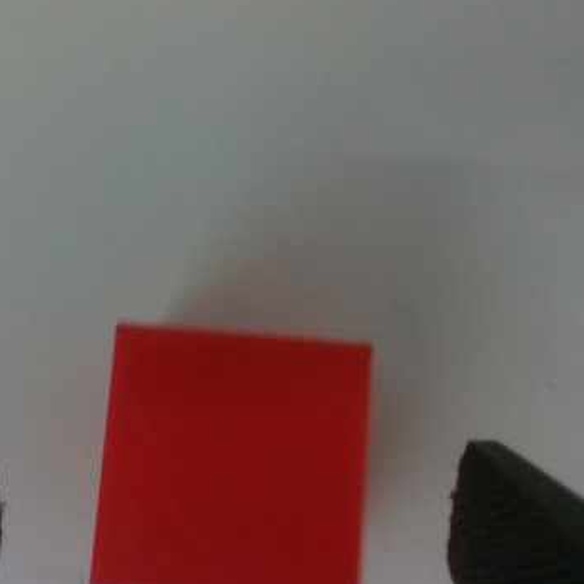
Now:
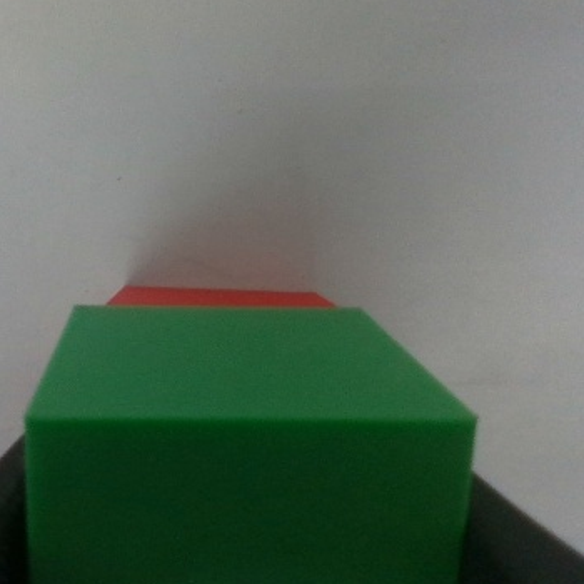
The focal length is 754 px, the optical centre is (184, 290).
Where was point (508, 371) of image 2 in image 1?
out of view
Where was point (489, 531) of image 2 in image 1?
on the gripper
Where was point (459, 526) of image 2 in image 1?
on the gripper
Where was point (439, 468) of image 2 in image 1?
on the gripper
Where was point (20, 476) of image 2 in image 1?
on the gripper
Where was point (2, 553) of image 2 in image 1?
on the gripper
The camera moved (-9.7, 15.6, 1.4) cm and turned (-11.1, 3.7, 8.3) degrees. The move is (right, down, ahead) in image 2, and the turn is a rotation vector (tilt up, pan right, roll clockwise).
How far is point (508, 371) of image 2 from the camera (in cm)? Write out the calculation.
Same point in image 1: out of view, so can't triangulate
Depth ≈ 19.5 cm
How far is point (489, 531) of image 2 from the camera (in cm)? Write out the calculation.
Same point in image 1: it moves with the camera, so can't triangulate
Depth ≈ 8.8 cm
